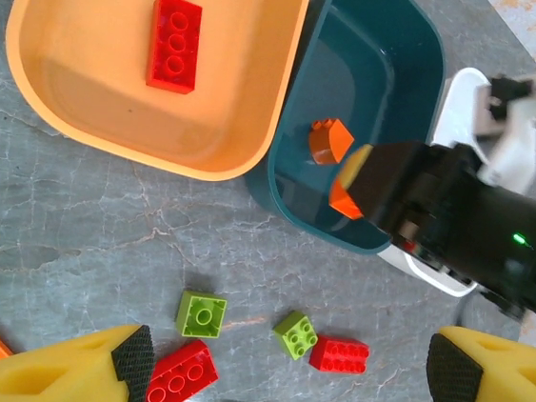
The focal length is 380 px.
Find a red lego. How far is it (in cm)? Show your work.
Pixel: (174, 44)
Edges: (151, 41), (198, 46)
Apparent span = √((198 - 151)² + (46 - 41)²) = 47 px
Physical span ≈ 3.3 cm
Depth = focal length × physical span / apparent span = 380 × 3.3 / 47 = 26.7 cm
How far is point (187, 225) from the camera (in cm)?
31.0
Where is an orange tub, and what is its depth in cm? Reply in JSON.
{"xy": [81, 118], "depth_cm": 26.0}
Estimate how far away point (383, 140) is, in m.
0.414
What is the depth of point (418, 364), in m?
0.492
